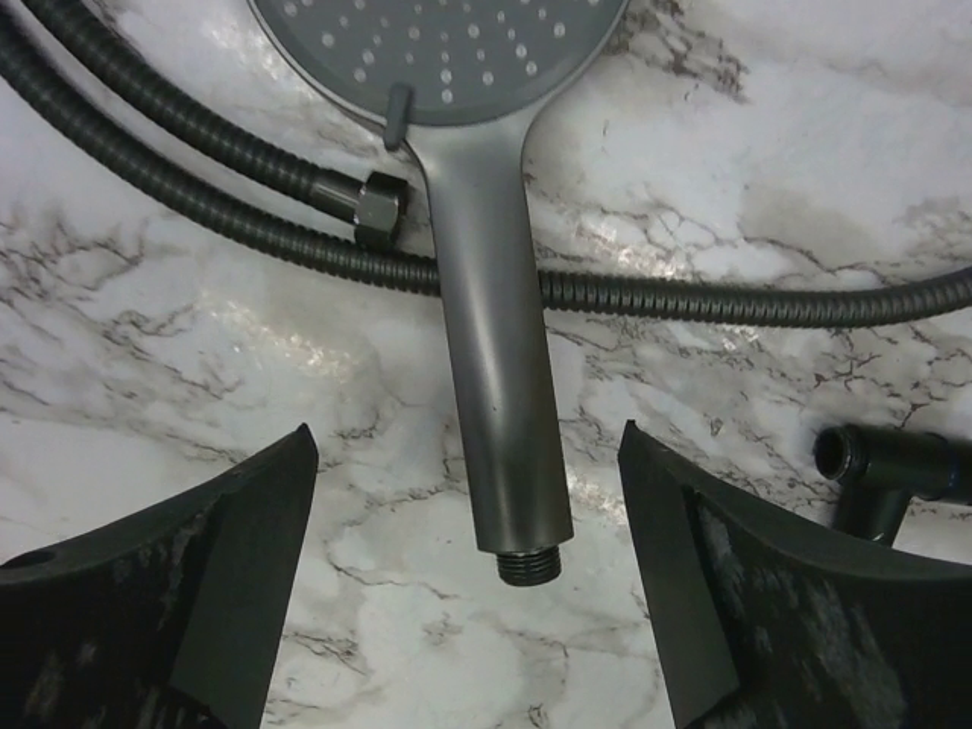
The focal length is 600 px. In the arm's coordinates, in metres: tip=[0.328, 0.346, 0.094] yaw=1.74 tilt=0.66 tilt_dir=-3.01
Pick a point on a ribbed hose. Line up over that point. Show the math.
Ribbed hose: at (571, 292)
Where the gripper would land: (467, 409)
Gap right in the picture ≈ 0.036 m
Gap up in the picture ≈ 0.032 m
Picture right, in the arm's axes = (cos(yaw), sin(yaw)) = (cos(1.74), sin(1.74)) = (-0.168, 0.986)
Picture up, in the arm's axes = (-sin(yaw), cos(yaw)) = (-0.986, -0.168)
Move = gap right * picture right + gap up * picture up = 0.036 * (-0.168, 0.986) + 0.032 * (-0.986, -0.168) = (-0.038, 0.030) m
Target = tip + move = (0.328, 0.346) + (-0.038, 0.030) = (0.290, 0.376) m
Distance to move = sqrt((-0.038)^2 + 0.030^2) = 0.048 m
Lined up to begin with (within 0.02 m)? 0.048 >= 0.02, so no
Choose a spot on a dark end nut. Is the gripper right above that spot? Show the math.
Dark end nut: at (383, 204)
Where the gripper would land: (467, 409)
Gap right in the picture ≈ -0.025 m
Gap up in the picture ≈ 0.062 m
Picture right, in the arm's axes = (cos(yaw), sin(yaw)) = (cos(1.74), sin(1.74)) = (-0.168, 0.986)
Picture up, in the arm's axes = (-sin(yaw), cos(yaw)) = (-0.986, -0.168)
Move = gap right * picture right + gap up * picture up = -0.025 * (-0.168, 0.986) + 0.062 * (-0.986, -0.168) = (-0.057, -0.035) m
Target = tip + move = (0.328, 0.346) + (-0.057, -0.035) = (0.271, 0.311) m
Distance to move = sqrt((-0.057)^2 + (-0.035)^2) = 0.067 m
Lined up (within 0.02 m)? 0.067 >= 0.02, so no
